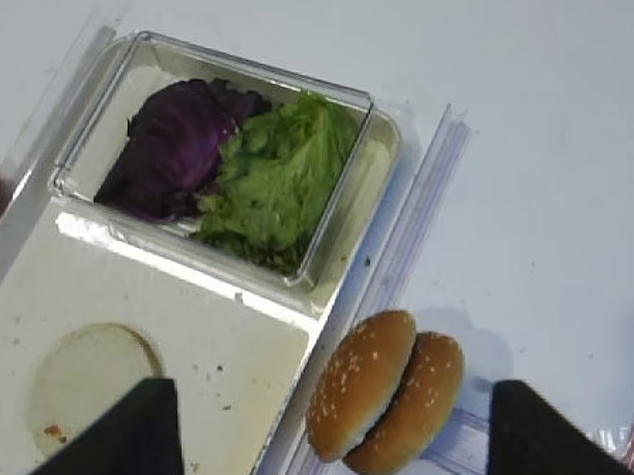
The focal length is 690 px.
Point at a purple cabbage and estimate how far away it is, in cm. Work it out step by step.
Location: (169, 162)
Endpoints: (130, 214), (222, 81)
Apparent size = √((222 − 130)² + (214 − 81)²) = 162 px
Real size ≈ 11.7 cm
Distance = focal length × real size ÷ apparent size = 690 × 11.7 ÷ 162 = 49.8 cm
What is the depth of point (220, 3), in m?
0.564
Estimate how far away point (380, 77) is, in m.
0.512
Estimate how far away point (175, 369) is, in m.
0.465
